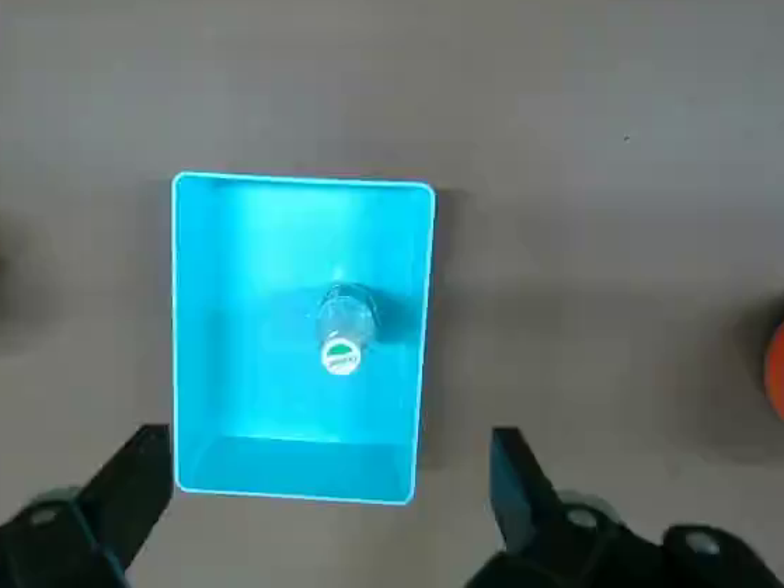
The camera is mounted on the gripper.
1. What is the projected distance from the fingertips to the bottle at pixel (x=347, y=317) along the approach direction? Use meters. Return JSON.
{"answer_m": 0.334}
